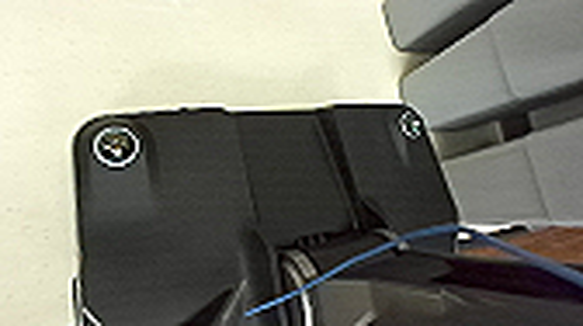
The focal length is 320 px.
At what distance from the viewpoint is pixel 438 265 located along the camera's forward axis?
0.33m

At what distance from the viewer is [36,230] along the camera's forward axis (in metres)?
0.60

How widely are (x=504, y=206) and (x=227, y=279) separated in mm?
752

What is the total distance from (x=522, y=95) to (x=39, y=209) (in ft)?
3.61

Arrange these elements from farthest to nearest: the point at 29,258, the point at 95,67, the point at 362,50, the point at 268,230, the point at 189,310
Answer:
the point at 362,50 > the point at 95,67 > the point at 29,258 > the point at 268,230 > the point at 189,310

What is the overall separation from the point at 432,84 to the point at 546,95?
29.6 cm

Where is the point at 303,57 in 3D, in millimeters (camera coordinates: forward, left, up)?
(941, -37, 315)

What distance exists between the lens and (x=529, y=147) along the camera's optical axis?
0.77 m

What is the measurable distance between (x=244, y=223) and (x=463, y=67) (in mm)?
795

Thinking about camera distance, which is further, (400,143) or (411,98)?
(411,98)

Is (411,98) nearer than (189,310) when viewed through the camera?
No

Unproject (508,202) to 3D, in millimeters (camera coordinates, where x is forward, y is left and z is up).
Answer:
(803, -552, -102)

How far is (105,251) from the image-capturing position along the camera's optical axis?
39.4 centimetres

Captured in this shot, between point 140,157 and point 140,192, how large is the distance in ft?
0.16

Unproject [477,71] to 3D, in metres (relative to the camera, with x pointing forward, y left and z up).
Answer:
(0.867, -0.510, 0.252)

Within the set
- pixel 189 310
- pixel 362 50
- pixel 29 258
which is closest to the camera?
pixel 189 310

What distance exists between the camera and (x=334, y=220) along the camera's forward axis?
54.2 centimetres

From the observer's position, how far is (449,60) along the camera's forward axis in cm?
92.8

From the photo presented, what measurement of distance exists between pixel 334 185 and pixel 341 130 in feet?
0.34

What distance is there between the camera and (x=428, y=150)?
0.66 metres

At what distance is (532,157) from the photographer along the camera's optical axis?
2.472 ft

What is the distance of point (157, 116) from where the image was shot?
462 millimetres

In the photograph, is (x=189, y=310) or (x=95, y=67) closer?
(x=189, y=310)
